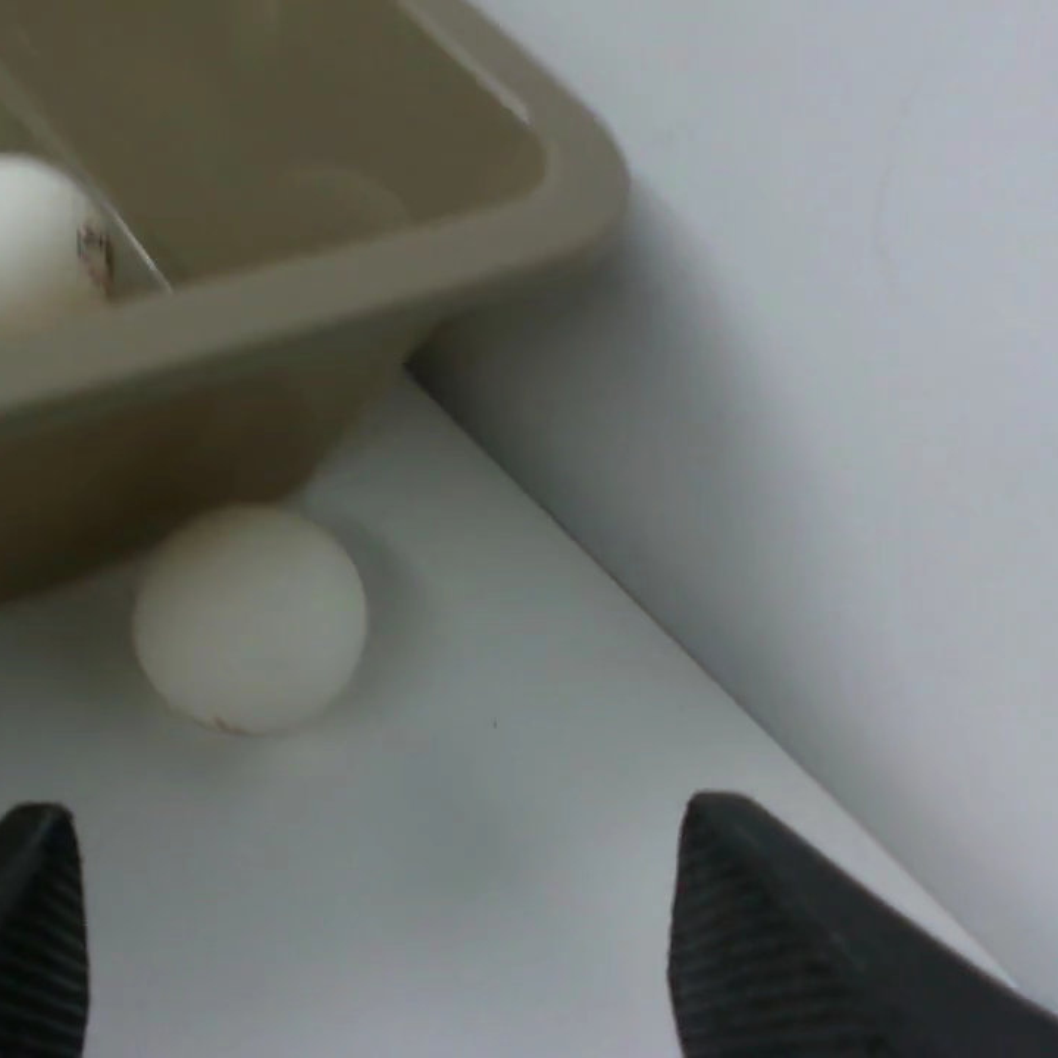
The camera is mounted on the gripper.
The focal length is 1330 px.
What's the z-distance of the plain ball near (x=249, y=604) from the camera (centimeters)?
The depth is 22.2 cm.
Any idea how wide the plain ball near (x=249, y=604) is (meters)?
That'd be about 0.040 m.
